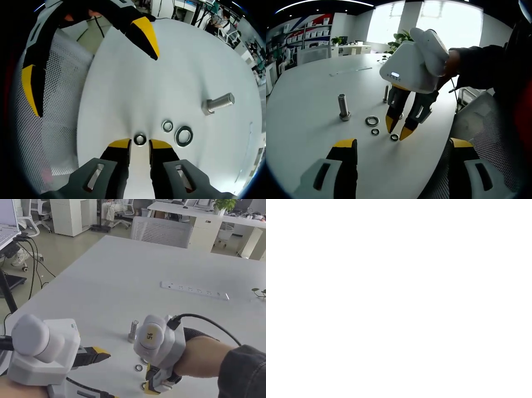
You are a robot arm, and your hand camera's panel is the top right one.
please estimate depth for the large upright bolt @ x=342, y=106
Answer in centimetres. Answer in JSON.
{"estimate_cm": 20.2}
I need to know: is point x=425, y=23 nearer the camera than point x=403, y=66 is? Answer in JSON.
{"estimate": false}
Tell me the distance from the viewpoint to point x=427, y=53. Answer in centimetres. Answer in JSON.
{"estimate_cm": 8.1}
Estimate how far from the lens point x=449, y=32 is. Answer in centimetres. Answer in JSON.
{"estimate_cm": 205.8}
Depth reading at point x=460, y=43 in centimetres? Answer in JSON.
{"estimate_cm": 200.0}
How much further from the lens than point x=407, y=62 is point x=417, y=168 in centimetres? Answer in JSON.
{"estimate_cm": 6.3}
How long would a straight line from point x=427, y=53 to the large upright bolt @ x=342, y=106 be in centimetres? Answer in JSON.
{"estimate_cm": 20.9}
